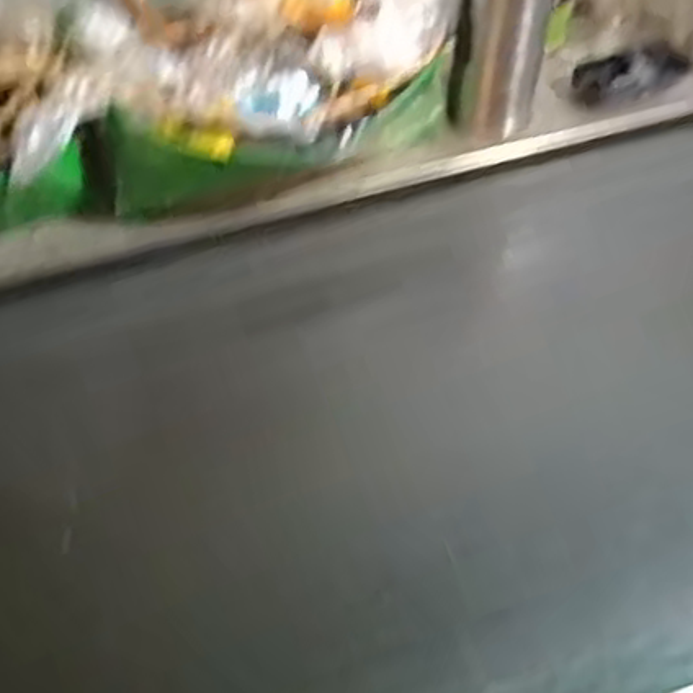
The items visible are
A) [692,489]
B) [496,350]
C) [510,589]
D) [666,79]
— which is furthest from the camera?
[666,79]

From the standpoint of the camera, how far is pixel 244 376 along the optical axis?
105.0cm

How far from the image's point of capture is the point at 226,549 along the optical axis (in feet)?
2.512

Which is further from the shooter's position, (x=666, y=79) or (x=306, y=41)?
(x=666, y=79)

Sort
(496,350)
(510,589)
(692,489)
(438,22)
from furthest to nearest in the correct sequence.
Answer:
(496,350)
(438,22)
(692,489)
(510,589)

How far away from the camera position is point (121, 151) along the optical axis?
3.019 feet

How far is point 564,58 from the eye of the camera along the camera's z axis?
111.9 cm

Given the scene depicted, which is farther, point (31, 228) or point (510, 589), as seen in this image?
point (31, 228)

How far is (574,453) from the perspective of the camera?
863 mm

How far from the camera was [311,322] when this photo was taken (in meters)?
1.075

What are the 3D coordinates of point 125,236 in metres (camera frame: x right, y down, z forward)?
(-0.201, -0.100, 0.953)

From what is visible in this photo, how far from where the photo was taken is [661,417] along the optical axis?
897mm

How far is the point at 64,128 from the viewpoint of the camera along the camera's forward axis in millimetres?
810

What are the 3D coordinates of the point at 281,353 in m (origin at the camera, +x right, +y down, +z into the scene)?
(-0.065, 0.007, 1.067)

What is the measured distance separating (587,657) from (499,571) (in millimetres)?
81

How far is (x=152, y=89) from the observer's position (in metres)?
0.900

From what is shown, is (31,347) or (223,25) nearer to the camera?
(223,25)

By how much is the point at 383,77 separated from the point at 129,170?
0.239 metres

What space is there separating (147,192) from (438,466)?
0.364 m

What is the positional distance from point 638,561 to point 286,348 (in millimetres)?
412

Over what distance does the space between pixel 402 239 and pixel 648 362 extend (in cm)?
26.2

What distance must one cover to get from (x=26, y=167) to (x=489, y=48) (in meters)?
0.431

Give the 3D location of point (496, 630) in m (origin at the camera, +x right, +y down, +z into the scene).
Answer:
(0.102, 0.195, 0.743)
